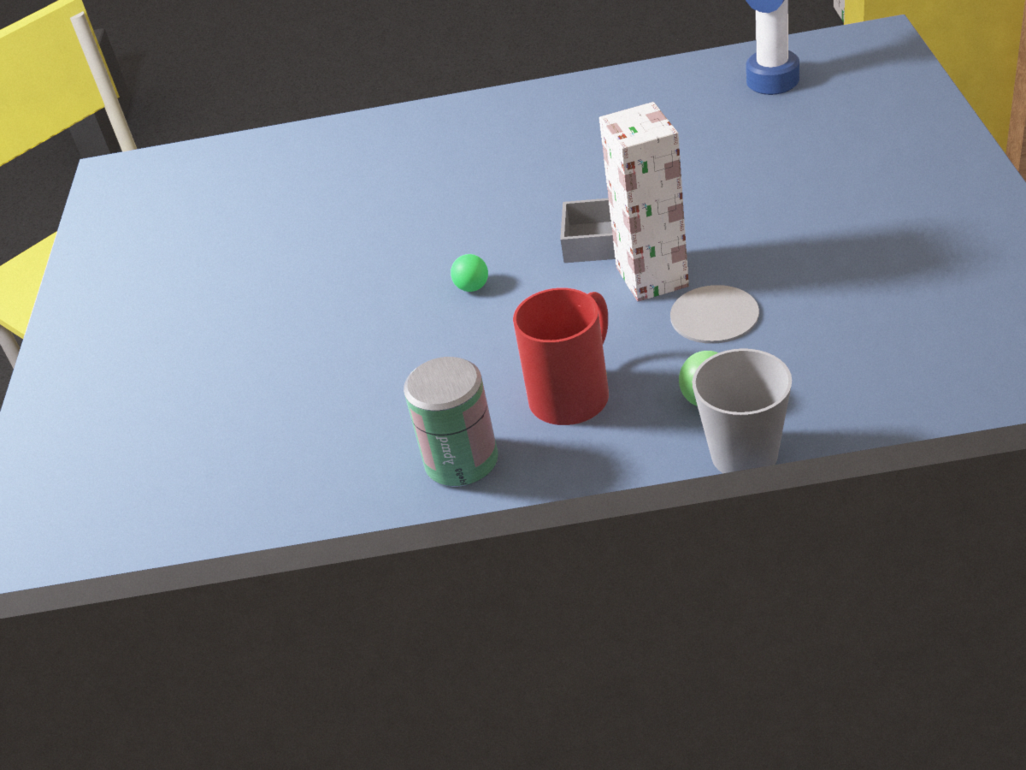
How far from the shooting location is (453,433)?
1199 millimetres

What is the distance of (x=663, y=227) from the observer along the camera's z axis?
1.368m

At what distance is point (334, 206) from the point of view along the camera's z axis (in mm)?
1657

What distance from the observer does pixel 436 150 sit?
5.658ft

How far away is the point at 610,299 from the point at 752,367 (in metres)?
0.270

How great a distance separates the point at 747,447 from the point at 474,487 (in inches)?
10.48

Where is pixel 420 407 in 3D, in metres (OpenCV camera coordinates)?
(-0.085, 0.021, 1.184)

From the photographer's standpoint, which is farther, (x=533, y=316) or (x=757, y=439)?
(x=533, y=316)

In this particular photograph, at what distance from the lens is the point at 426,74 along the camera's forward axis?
3696 millimetres

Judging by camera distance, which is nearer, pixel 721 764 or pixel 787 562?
pixel 787 562

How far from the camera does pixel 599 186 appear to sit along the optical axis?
160.4 centimetres

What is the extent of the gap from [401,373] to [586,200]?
0.321 metres

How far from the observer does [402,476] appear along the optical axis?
50.13 inches

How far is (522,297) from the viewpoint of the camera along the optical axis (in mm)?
1459

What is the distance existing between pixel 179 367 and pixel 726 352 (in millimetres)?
631

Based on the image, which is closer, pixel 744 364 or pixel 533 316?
pixel 744 364

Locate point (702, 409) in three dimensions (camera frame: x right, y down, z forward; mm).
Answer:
(171, 22, 1162)
